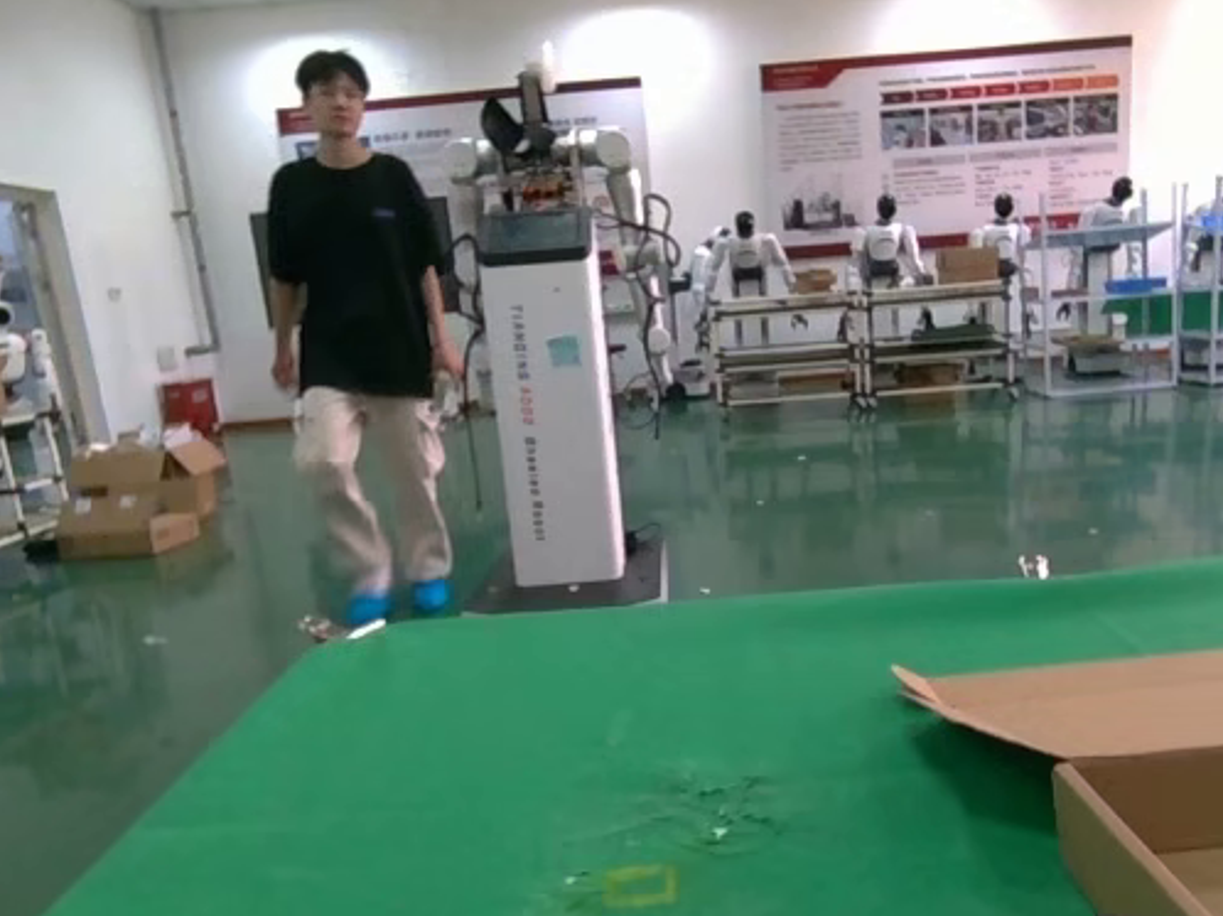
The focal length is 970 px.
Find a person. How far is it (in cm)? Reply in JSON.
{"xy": [359, 318], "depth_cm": 276.7}
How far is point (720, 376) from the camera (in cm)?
599.0
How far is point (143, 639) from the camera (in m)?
3.27
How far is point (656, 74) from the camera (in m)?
6.40
